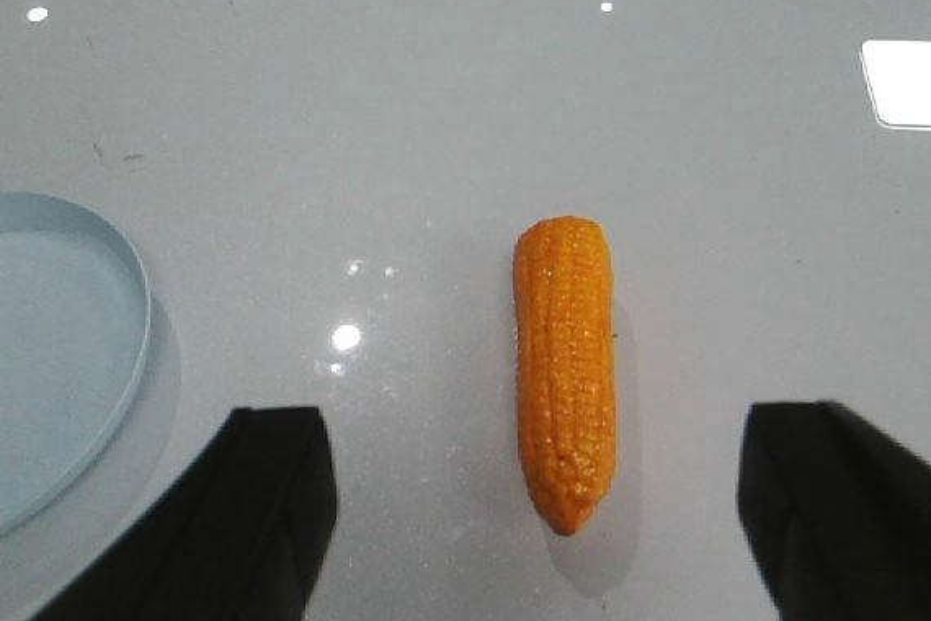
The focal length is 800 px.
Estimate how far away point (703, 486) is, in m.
0.327
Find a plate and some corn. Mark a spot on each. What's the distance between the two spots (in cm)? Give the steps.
Plate: at (74, 283), depth: about 39.0 cm
Corn: at (564, 275), depth: about 33.5 cm
Gap in the image plane: about 23.3 cm
Depth gap = 39.0 - 33.5 = 5.5 cm
Straight-line distance = sqrt(gap in the image plane^2 + depth gap^2) = sqrt(23.3^2 + 5.5^2) = 23.9 cm
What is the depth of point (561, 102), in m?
0.458
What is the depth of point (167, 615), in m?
0.073
